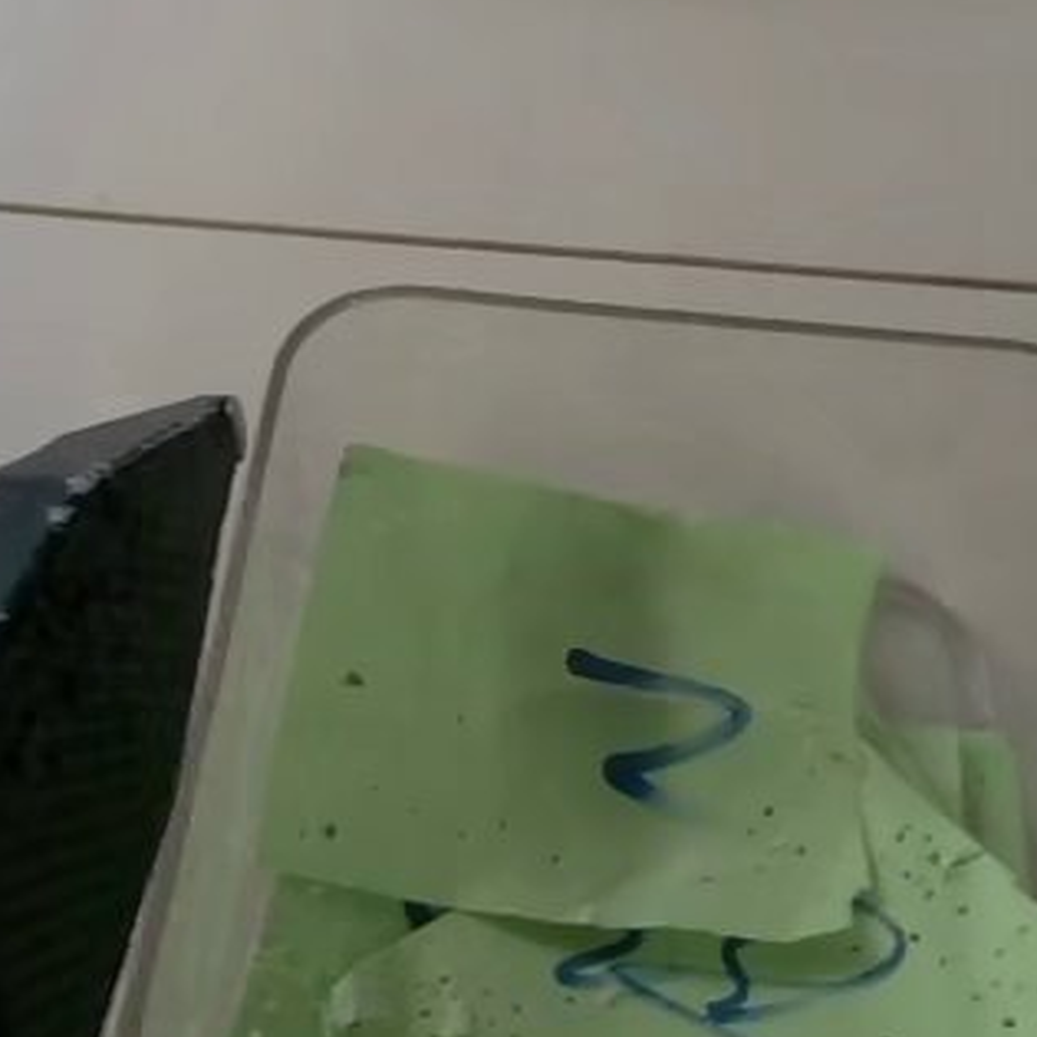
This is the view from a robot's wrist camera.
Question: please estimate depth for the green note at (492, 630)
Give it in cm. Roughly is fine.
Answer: approx. 15 cm

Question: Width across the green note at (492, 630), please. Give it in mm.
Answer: approx. 67 mm

